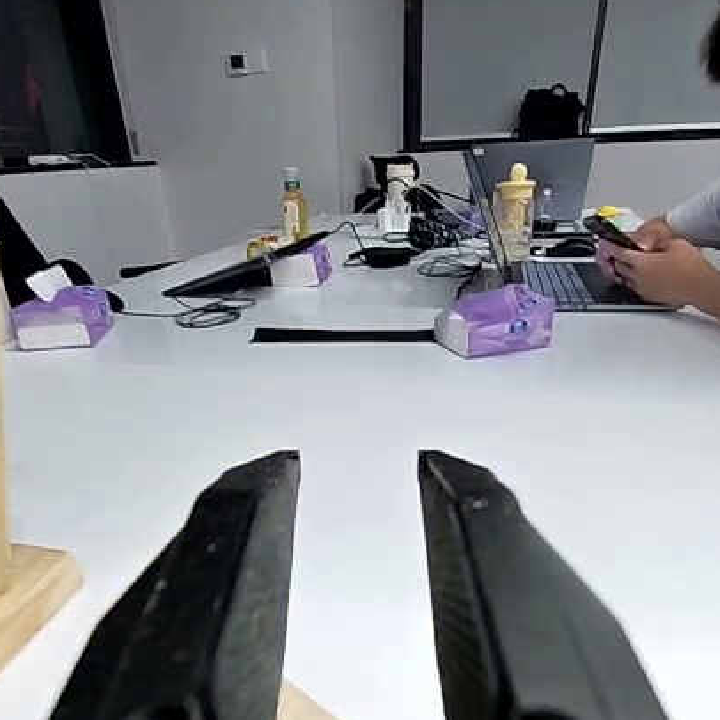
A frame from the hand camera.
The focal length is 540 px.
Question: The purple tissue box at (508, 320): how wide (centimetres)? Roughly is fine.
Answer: 7 cm.

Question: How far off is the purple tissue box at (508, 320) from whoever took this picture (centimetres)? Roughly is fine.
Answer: 61 cm.

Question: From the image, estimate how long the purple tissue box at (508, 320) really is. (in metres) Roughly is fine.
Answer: 0.13 m.

